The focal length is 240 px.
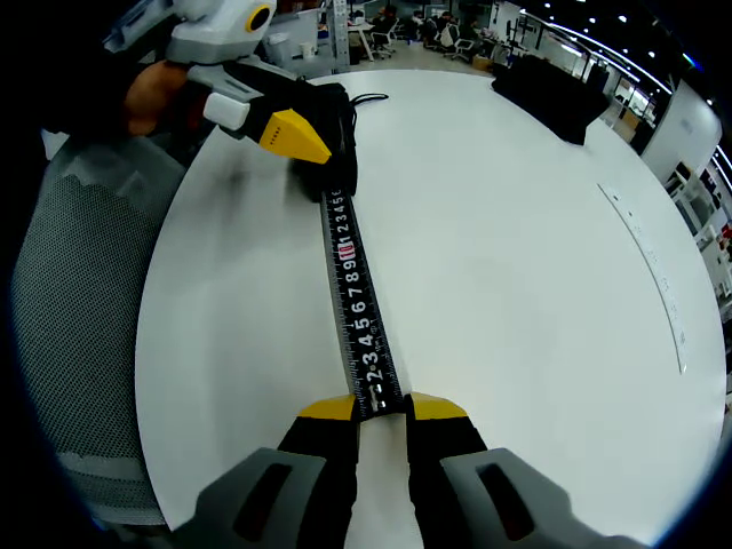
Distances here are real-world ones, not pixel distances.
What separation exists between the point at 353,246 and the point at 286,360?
0.08 meters

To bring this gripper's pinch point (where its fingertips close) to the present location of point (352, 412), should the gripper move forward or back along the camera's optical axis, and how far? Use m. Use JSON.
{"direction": "back", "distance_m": 0.034}

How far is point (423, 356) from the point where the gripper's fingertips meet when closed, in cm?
3.1

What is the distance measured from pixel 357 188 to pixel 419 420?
17.9 cm

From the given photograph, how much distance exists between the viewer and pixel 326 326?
14.4 cm

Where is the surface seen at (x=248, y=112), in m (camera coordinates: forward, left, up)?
(0.115, 0.084, 0.112)

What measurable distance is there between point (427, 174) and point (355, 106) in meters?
0.19

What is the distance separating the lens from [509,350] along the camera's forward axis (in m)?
0.13

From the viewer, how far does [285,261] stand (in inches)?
6.53

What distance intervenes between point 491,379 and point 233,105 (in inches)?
9.38

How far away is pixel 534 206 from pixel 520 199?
0.61 inches

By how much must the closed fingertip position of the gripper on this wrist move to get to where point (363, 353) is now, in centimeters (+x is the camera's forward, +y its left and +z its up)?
(-0.4, 1.0, 2.4)

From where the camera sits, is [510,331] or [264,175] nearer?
[510,331]

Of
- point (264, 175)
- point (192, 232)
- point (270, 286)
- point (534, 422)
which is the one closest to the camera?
point (534, 422)

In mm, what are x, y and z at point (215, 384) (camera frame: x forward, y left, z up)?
(126, 107, -69)

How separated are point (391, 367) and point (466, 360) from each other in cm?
4.7

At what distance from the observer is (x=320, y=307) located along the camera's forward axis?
5.88 inches

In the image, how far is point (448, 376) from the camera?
0.13 metres

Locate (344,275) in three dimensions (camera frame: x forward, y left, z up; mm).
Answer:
(144, 18, 4)

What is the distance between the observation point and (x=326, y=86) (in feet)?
0.46

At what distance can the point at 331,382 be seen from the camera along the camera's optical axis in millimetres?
128

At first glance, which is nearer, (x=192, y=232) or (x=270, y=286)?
(x=270, y=286)

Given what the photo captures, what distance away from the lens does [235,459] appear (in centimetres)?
10.3

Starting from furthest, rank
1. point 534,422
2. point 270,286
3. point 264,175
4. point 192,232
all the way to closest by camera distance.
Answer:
1. point 264,175
2. point 192,232
3. point 270,286
4. point 534,422

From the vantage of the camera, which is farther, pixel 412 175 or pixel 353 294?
pixel 412 175

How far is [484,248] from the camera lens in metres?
0.17

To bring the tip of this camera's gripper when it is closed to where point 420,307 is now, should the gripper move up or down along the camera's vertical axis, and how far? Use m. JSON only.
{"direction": "up", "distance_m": 0.046}
